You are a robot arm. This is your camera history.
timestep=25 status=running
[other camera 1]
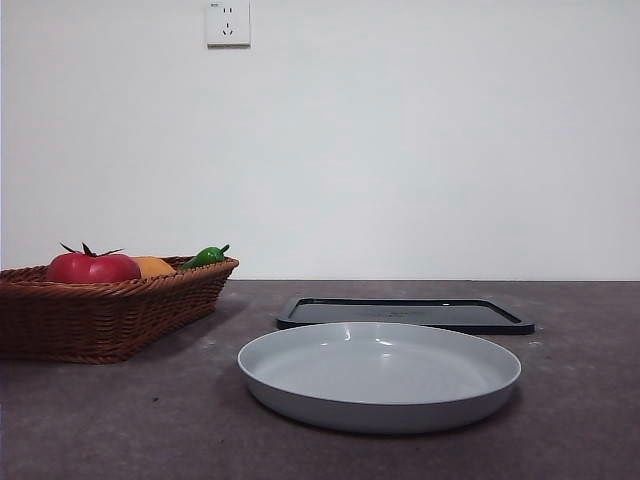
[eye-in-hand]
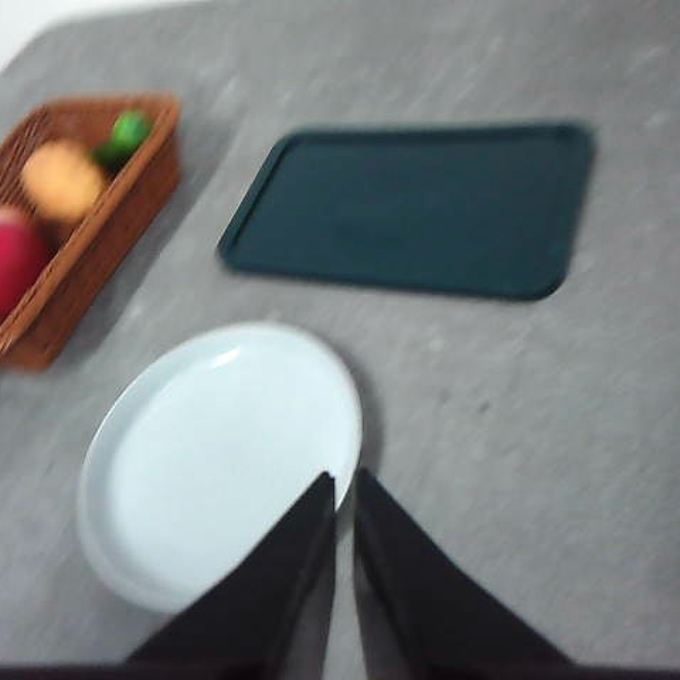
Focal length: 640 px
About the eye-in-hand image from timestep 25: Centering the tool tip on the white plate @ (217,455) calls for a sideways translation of 0.078 m left.
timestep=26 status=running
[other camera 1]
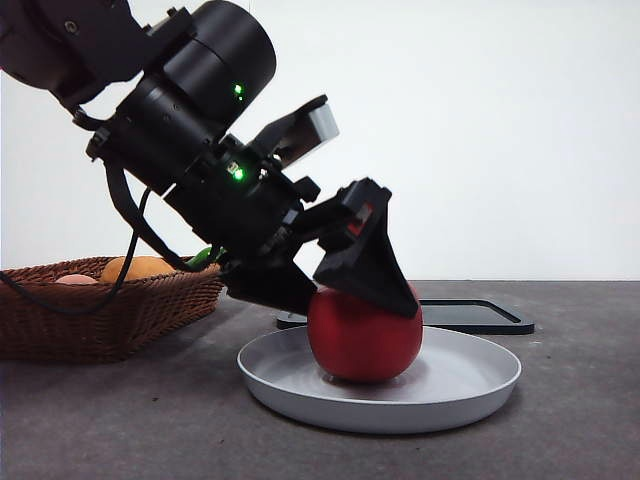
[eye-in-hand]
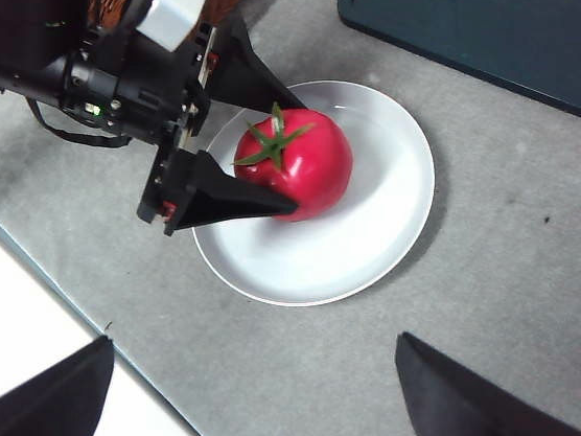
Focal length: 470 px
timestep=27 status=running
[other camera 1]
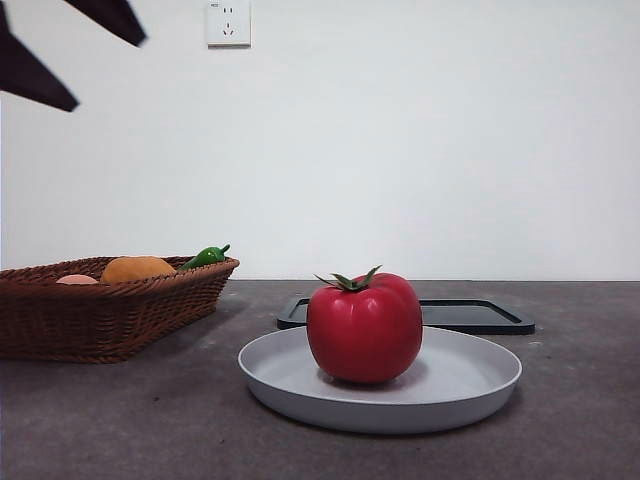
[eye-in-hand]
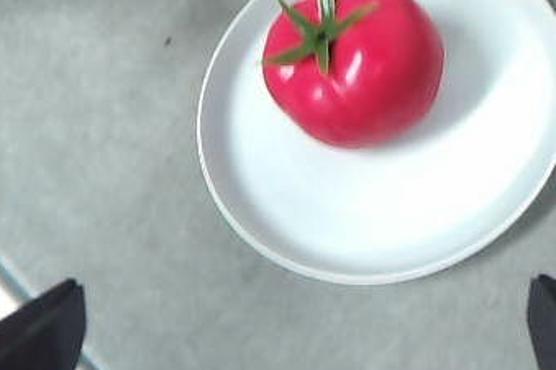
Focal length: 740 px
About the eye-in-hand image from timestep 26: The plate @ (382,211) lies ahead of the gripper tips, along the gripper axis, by 0.218 m.
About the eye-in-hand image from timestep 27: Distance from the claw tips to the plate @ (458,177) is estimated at 0.233 m.
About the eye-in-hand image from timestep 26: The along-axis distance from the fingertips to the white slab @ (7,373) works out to 0.226 m.
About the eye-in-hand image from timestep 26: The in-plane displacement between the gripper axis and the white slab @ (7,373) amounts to 0.209 m left and 0.181 m down.
